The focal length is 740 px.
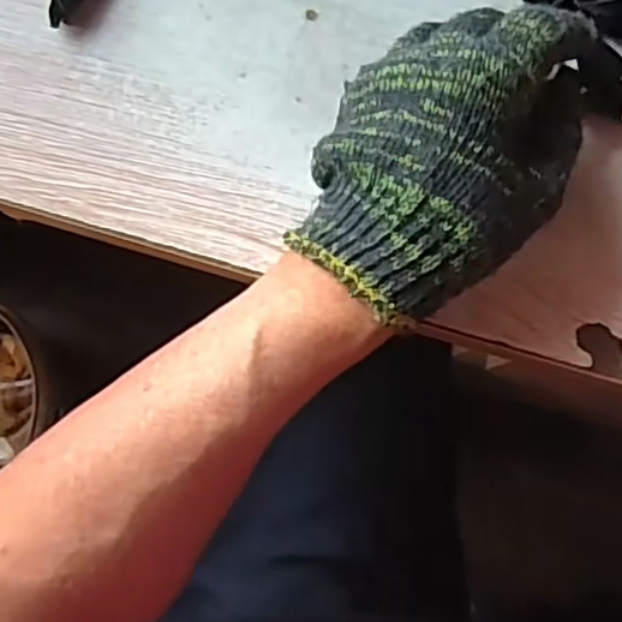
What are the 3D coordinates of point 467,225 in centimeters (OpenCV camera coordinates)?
(5.8, -3.4, 28.5)

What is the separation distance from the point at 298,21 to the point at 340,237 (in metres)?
0.139

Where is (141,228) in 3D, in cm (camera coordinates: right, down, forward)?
(-8.1, -4.0, 34.5)

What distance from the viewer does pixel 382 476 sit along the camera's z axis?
1.717 ft

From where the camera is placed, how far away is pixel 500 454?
4.080ft

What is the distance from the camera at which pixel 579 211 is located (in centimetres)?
36.4

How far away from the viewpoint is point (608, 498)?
1.138m

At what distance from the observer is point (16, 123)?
34.8 cm

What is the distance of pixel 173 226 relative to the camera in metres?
0.346

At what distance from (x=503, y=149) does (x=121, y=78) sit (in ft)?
0.629

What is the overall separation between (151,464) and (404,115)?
0.552ft

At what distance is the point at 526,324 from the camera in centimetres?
35.2

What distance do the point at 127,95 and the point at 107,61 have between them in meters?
0.023

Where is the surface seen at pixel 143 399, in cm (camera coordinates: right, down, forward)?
(-6.9, 3.4, 30.7)

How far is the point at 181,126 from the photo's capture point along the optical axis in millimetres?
354

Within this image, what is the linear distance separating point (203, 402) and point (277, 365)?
0.109 ft

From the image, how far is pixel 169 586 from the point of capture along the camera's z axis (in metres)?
0.335

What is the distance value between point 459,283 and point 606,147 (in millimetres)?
128
